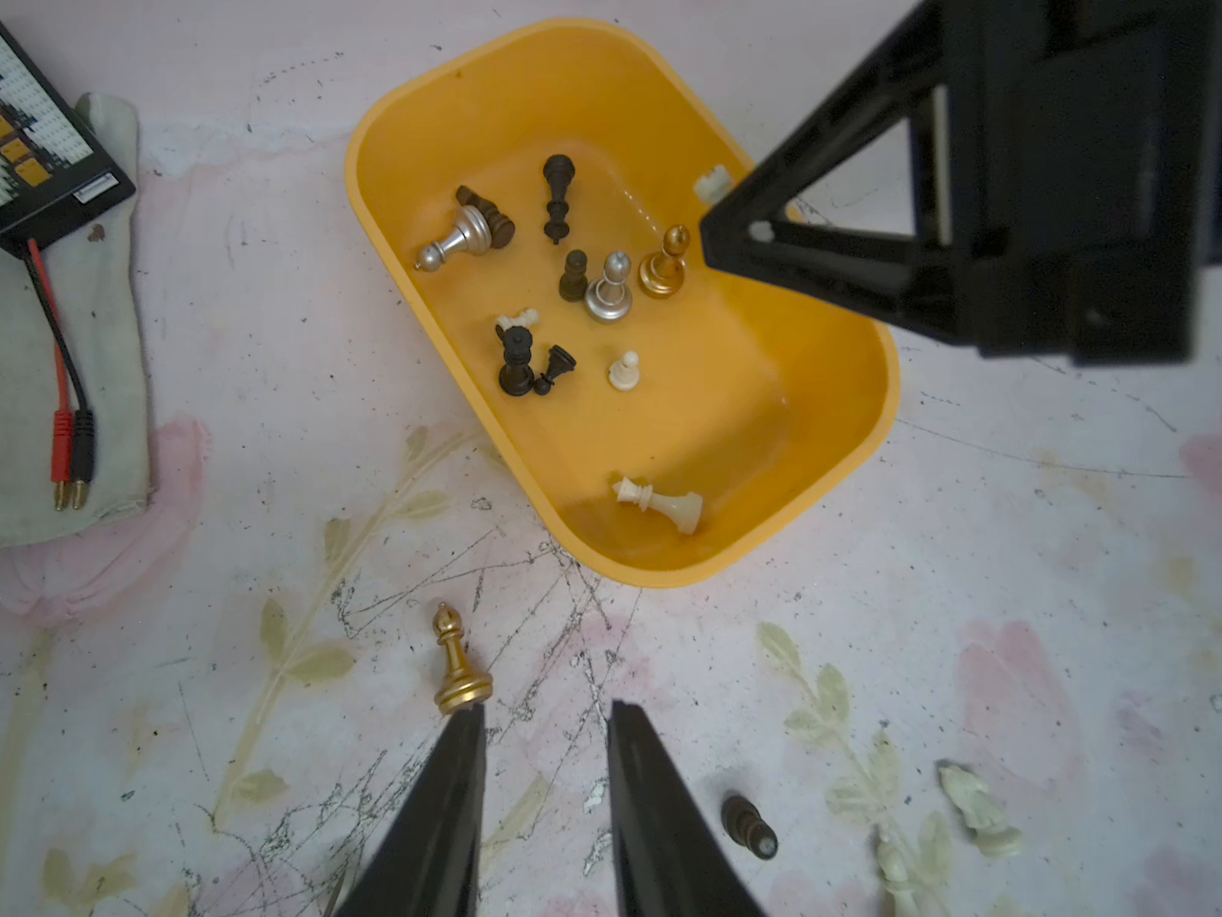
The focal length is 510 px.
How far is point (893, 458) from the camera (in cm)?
26.8
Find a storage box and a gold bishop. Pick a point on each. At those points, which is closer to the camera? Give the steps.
Storage box: pixel (776, 398), depth ≈ 27.0 cm
Gold bishop: pixel (459, 667), depth ≈ 22.0 cm
Comparison: 22.0 < 27.0
Closer to the camera: gold bishop
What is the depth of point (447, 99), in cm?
25.1
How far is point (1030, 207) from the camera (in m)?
0.086
